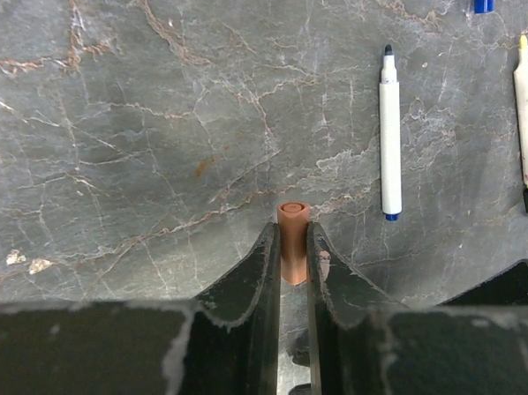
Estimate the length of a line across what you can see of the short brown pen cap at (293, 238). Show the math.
Real span ≈ 3.3 cm
Edge pixels: (293, 202), (293, 285)
Apparent span = 285 − 202 = 83 px
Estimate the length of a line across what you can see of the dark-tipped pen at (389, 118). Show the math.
Real span ≈ 8.6 cm
Edge pixels: (388, 45), (391, 219)
Apparent span = √((391 − 388)² + (219 − 45)²) = 174 px
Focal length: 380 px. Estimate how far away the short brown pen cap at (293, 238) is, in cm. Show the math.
Distance from the camera = focal length × real span ÷ apparent span = 380 × 3.3 ÷ 83 = 15.1 cm
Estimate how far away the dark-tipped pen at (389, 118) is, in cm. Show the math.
Distance from the camera = focal length × real span ÷ apparent span = 380 × 8.6 ÷ 174 = 18.8 cm
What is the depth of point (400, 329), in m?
0.033
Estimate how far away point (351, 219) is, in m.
0.195
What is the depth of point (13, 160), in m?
0.113
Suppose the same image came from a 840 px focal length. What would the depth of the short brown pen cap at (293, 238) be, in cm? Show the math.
Distance from the camera = focal length × real span ÷ apparent span = 840 × 3.3 ÷ 83 = 33.4 cm
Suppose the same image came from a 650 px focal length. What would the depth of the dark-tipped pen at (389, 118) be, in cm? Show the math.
Distance from the camera = focal length × real span ÷ apparent span = 650 × 8.6 ÷ 174 = 32.1 cm
